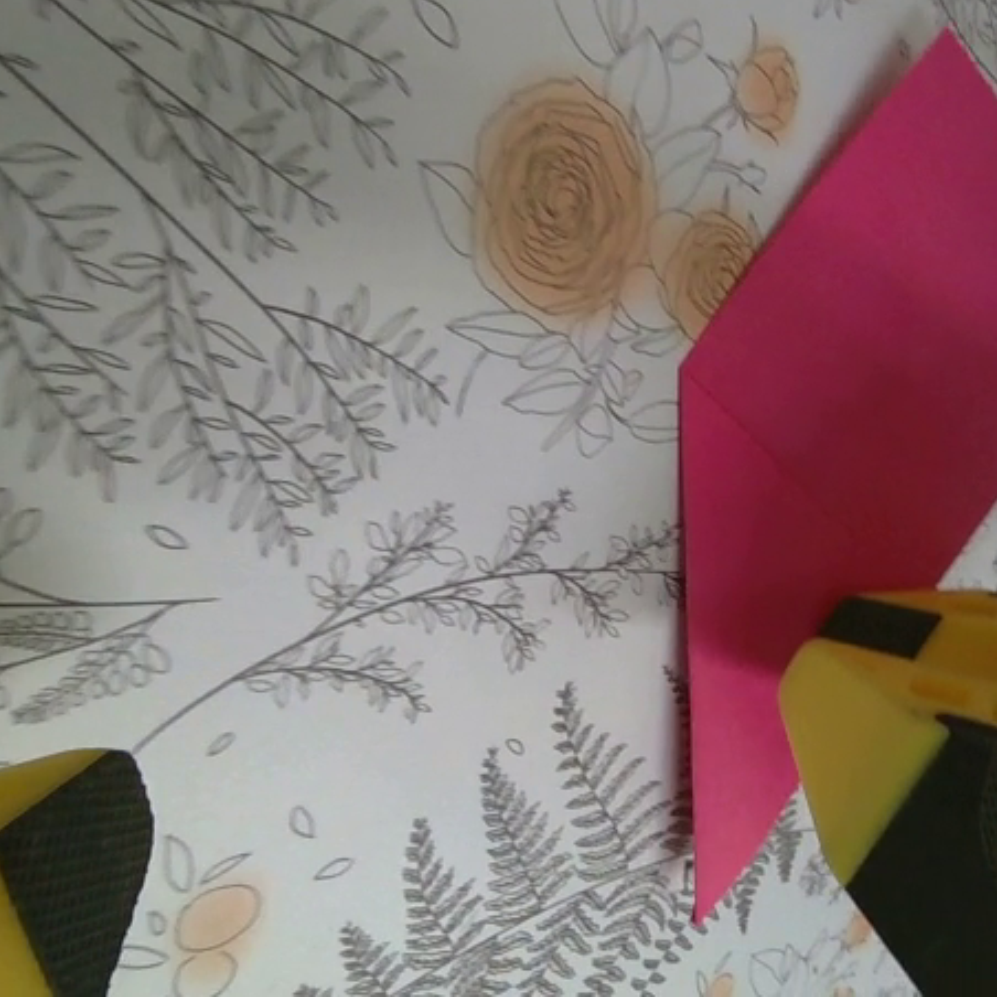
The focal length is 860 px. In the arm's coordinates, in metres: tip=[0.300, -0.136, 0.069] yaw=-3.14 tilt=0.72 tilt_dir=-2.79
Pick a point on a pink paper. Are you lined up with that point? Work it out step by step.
Pink paper: at (914, 329)
Spot straight below the gripper: (334, 627)
Offset right in the picture ≈ 0.140 m
Offset up in the picture ≈ 0.040 m
Picture right, in the arm's axes = (cos(yaw), sin(yaw)) = (cos(-3.14), sin(-3.14)) = (-1.000, -0.002)
Picture up, in the arm's axes = (-sin(yaw), cos(yaw)) = (0.002, -1.000)
Move = offset right * picture right + offset up * picture up = 0.140 * (-1.000, -0.002) + 0.040 * (0.002, -1.000) = (-0.140, -0.040) m
New position = tip + move = (0.300, -0.136) + (-0.140, -0.040) = (0.160, -0.176) m
Distance to move = sqrt((-0.140)^2 + (-0.040)^2) = 0.146 m
Lined up (within 0.02 m)? 0.146 >= 0.02, so no
